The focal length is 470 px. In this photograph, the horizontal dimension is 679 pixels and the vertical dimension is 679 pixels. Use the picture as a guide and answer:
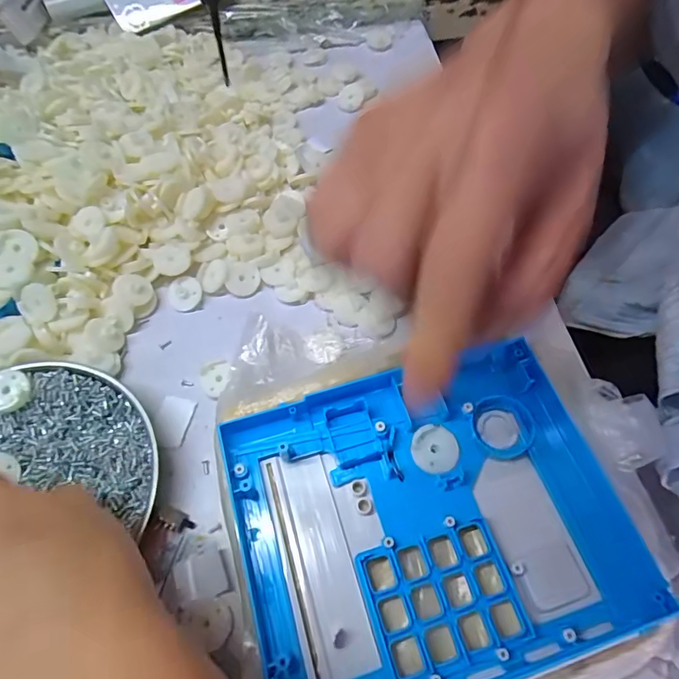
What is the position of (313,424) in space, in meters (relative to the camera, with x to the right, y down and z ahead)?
(-0.013, 0.042, 0.236)

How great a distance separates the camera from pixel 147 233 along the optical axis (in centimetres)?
31.8

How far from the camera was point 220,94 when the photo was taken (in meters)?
0.388

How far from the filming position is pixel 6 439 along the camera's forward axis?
251 mm

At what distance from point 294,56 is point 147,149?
0.201 m

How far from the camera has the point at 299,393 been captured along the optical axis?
23.8cm

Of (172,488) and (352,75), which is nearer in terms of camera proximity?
(172,488)

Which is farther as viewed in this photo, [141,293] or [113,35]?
[113,35]

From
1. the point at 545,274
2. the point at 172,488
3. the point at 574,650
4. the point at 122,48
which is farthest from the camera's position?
the point at 122,48

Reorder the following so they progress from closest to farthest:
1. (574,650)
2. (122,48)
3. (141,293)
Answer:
(574,650) → (141,293) → (122,48)

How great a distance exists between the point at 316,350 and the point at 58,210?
19.3cm

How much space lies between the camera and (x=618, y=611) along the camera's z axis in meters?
0.196

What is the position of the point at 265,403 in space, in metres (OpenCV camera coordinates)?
(-0.037, 0.032, 0.236)

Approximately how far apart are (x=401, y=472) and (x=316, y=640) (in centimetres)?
7.9

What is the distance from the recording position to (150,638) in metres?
0.126

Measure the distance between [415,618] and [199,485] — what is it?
0.127 meters

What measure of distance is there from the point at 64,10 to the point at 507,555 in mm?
570

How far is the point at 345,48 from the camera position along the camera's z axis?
44.8 cm

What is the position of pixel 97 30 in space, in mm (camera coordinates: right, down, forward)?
(-228, -292, 441)

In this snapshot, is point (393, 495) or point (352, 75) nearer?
point (393, 495)

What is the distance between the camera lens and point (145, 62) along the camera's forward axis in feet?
1.320

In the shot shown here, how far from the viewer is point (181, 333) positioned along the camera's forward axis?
301 mm

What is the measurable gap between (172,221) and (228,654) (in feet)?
0.830
